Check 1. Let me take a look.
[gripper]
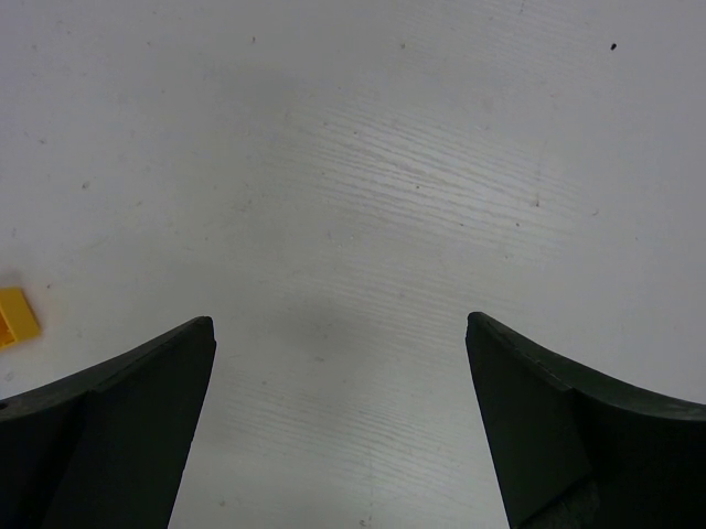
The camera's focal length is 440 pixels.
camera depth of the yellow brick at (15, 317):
24 centimetres
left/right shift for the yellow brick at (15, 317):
19 centimetres to the left
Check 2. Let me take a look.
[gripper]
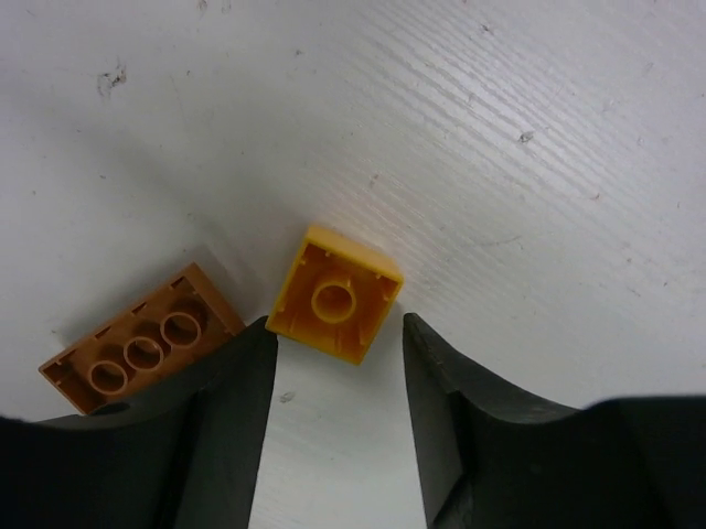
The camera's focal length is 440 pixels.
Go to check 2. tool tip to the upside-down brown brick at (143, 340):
7 centimetres
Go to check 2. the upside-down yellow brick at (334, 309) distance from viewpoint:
14 centimetres
